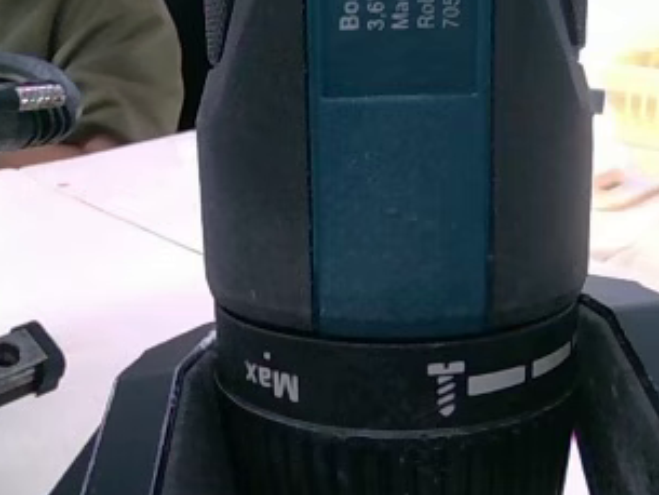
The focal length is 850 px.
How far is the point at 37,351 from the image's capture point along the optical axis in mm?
152

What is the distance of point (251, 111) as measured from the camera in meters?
0.071

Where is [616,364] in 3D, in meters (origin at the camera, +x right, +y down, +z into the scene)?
(0.025, 0.010, 0.074)

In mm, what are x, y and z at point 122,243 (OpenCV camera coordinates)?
(-116, -2, 472)

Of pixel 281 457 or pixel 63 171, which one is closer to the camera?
pixel 281 457

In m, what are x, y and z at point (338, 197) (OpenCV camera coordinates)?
(0.001, -0.004, 0.070)

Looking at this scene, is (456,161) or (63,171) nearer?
(456,161)

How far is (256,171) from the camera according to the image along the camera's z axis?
7.2cm

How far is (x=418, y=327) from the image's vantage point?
2.82 inches

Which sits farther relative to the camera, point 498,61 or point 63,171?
point 63,171

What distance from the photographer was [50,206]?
1.719 feet

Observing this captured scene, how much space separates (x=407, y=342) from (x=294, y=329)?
1.0 centimetres

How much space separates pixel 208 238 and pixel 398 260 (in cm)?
1.9

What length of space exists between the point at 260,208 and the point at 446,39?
2.1 cm

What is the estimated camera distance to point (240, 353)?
79 mm

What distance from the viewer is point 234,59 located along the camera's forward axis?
0.072m

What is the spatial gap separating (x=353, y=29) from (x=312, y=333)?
26 mm

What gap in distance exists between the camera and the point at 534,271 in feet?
0.240

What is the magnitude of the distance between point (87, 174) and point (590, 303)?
55.8 centimetres

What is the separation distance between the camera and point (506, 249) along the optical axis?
7.1 centimetres
